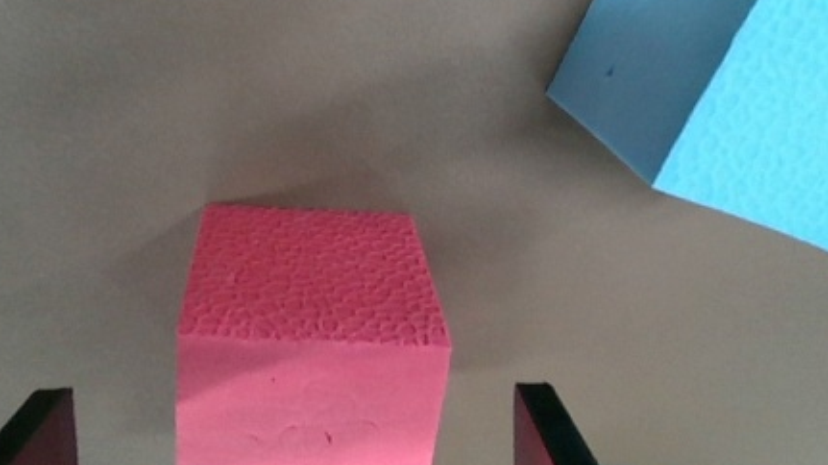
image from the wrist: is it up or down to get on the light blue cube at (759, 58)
It has to go up to point at the light blue cube at (759, 58).
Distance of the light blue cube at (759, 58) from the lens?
Somewhere near 14.2 cm.
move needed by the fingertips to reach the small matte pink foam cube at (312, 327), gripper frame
0.4 cm to the right, 1.6 cm up and 0.2 cm forward.
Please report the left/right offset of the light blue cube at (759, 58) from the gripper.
My estimate is 9.0 cm to the right.
